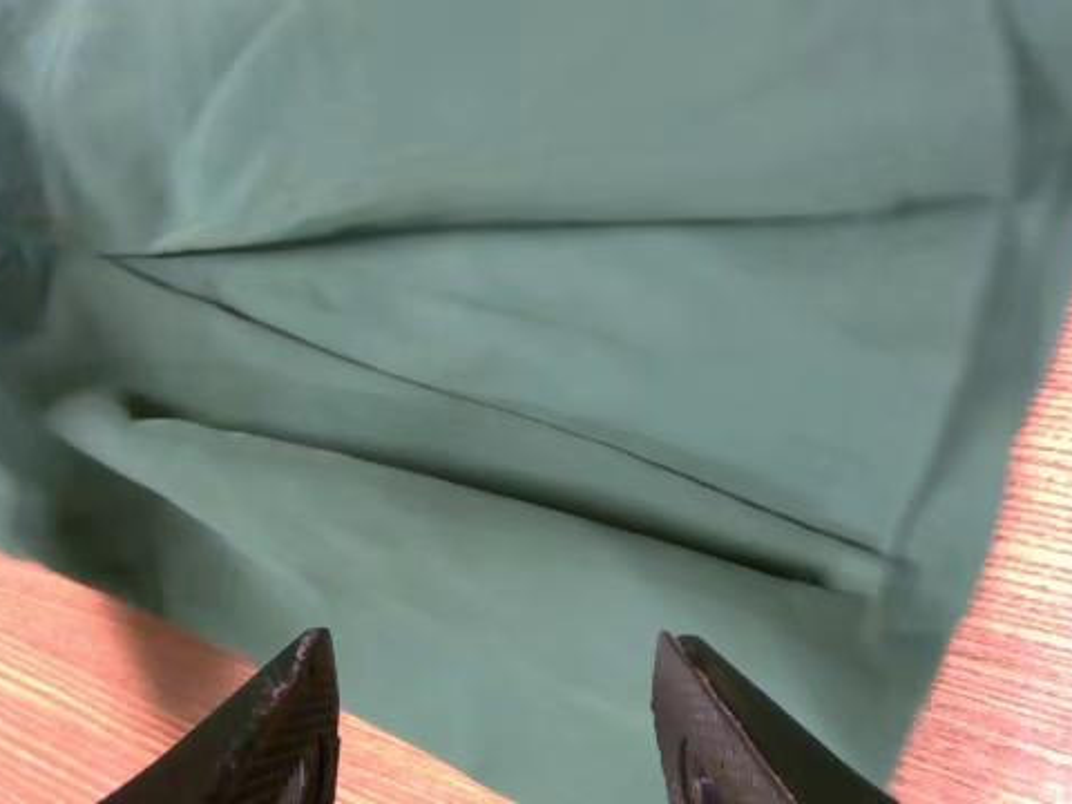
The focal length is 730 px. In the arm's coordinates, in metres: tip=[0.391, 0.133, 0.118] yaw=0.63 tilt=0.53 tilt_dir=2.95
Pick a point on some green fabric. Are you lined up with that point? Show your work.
Green fabric: at (472, 333)
Spot straight below the gripper: (675, 499)
Gap right in the image ≈ -0.066 m
Gap up in the image ≈ 0.050 m
Image right, in the arm's axes = (cos(yaw), sin(yaw)) = (cos(0.63), sin(0.63)) = (0.808, 0.589)
Image up, in the arm's axes = (-sin(yaw), cos(yaw)) = (-0.589, 0.808)
Move = gap right · image right + gap up · image up = -0.066 · (0.808, 0.589) + 0.050 · (-0.589, 0.808) = (-0.083, 0.002) m
Goal = tip + move = (0.391, 0.133) + (-0.083, 0.002) = (0.308, 0.135) m
Distance to move = √((-0.083)² + 0.002²) = 0.083 m
Lined up (within 0.02 m)? 0.083 ≥ 0.02, so no
